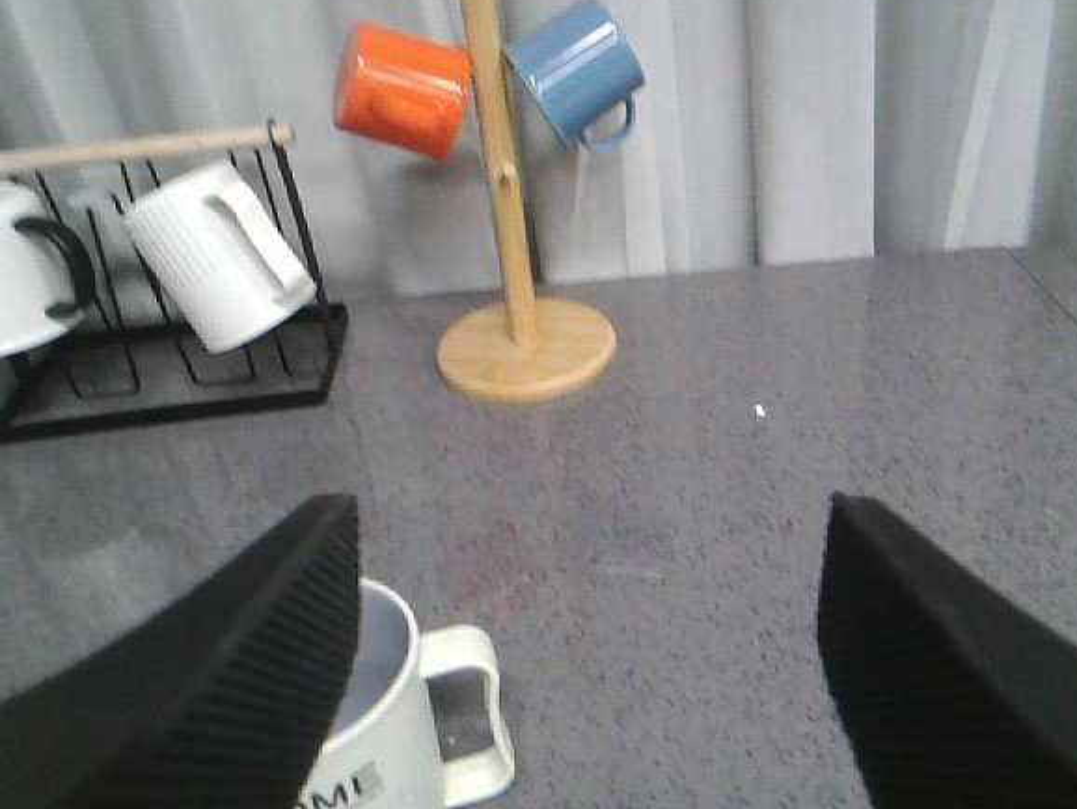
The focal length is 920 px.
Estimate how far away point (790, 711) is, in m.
0.401
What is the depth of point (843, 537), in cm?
10.8
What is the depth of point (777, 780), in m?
0.373
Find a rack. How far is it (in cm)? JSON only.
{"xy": [135, 366], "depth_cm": 68.3}
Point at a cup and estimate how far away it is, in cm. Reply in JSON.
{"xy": [200, 230], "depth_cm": 57.8}
